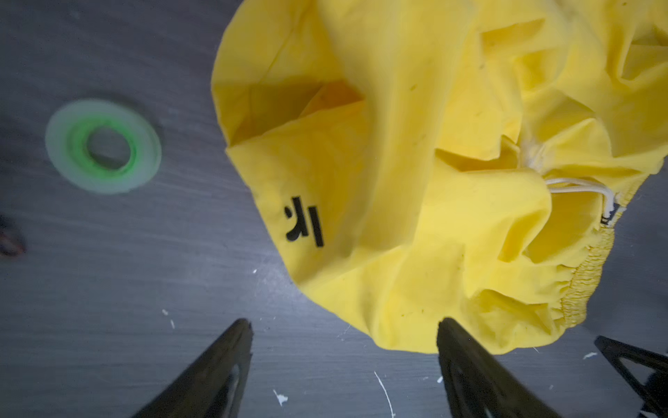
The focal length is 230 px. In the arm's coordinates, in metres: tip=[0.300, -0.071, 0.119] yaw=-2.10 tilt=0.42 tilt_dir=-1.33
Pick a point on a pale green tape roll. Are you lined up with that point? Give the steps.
Pale green tape roll: pixel (102, 147)
Going straight down, the gripper lands at: (297, 243)
Error right in the picture ≈ -0.118 m
Error up in the picture ≈ 0.072 m
Picture right, in the arm's axes = (cos(yaw), sin(yaw)) = (cos(-2.10), sin(-2.10)) = (-0.505, -0.863)
Picture up, in the arm's axes = (-sin(yaw), cos(yaw)) = (0.863, -0.505)
Move = error right × picture right + error up × picture up = -0.118 × (-0.505, -0.863) + 0.072 × (0.863, -0.505) = (0.122, 0.065) m
Goal = tip + move = (0.300, -0.071) + (0.122, 0.065) = (0.422, -0.006) m
Distance to move = √(0.122² + 0.065²) = 0.138 m
Lined up (within 0.02 m)? 0.138 ≥ 0.02, so no
